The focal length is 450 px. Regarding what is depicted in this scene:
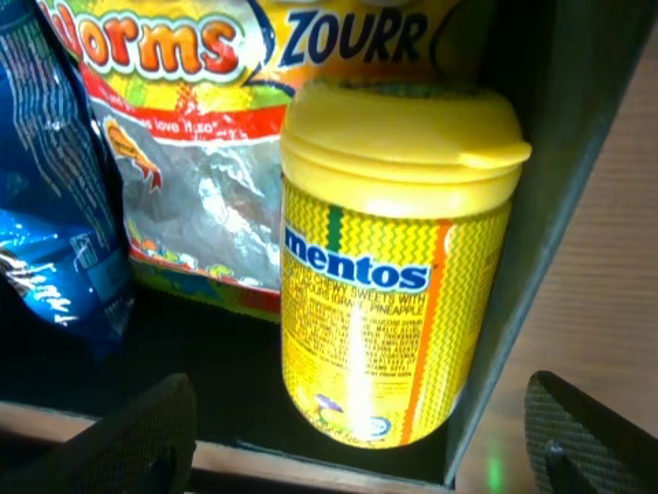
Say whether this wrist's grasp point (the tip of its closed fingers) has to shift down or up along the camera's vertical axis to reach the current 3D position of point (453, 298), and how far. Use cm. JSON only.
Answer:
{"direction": "up", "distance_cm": 2.3}

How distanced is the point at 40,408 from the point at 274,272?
4.24 inches

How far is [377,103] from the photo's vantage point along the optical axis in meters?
0.082

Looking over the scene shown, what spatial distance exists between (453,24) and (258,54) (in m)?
0.048

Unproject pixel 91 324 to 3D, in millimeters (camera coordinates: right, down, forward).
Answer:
(-98, 32, 188)

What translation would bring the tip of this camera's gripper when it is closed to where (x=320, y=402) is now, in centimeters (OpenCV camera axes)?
(-0.7, 0.6, 2.0)

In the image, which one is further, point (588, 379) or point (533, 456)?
point (588, 379)

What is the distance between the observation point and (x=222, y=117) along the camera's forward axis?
0.121 metres

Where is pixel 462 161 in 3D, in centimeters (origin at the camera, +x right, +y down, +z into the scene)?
(2.4, -1.5, 7.9)

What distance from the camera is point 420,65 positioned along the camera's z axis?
0.112 m

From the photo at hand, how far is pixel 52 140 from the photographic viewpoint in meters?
0.155

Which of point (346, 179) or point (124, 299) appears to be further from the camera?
point (124, 299)

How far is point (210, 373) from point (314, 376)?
0.091m

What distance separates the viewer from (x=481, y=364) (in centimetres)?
11.5

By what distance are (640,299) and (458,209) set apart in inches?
5.72

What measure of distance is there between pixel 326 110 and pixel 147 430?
0.218 feet

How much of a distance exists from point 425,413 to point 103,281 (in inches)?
5.49

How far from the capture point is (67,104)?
15.7 centimetres

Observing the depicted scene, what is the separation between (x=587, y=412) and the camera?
0.070 m

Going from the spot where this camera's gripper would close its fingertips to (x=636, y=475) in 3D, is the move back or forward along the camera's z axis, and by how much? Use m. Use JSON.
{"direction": "back", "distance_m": 0.040}

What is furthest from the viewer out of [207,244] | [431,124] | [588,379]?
[588,379]

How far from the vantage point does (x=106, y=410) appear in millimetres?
175

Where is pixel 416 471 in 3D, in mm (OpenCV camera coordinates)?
(31, 79, 156)

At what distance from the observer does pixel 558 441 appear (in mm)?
73

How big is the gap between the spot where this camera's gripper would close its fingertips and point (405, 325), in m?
0.021

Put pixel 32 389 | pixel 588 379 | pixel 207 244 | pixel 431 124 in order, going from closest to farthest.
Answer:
pixel 431 124 → pixel 207 244 → pixel 32 389 → pixel 588 379

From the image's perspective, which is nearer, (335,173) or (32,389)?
(335,173)
